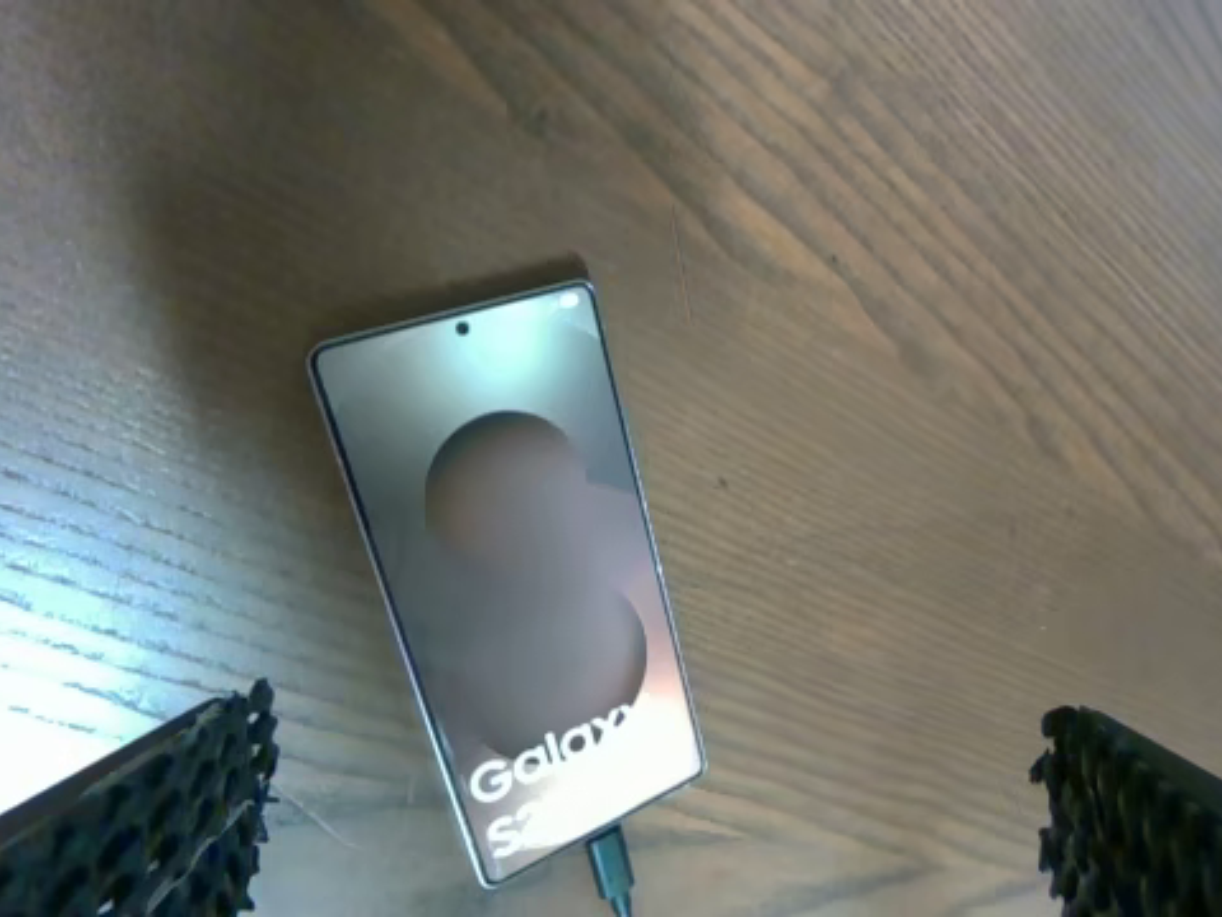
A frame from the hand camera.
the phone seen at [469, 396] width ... 7.8 centimeters
